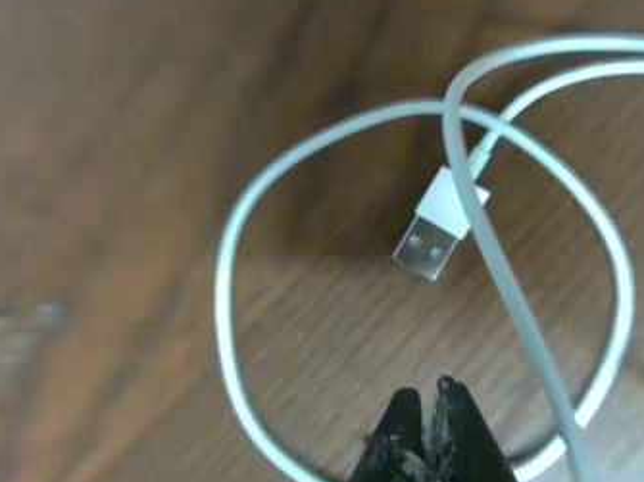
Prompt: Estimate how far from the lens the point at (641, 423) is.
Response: 14.1 centimetres.

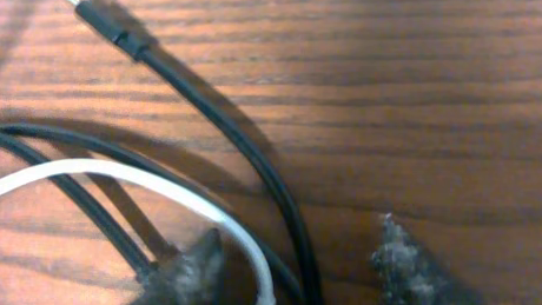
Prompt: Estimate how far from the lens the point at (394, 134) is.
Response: 10.6 centimetres.

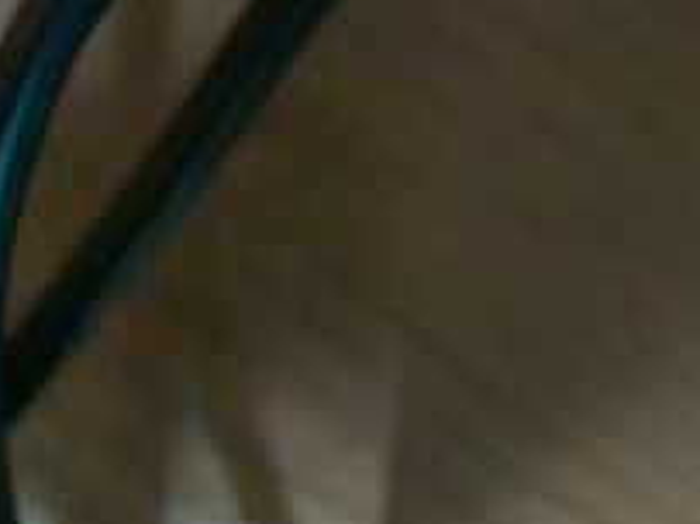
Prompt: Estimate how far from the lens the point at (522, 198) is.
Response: 10.7 centimetres.

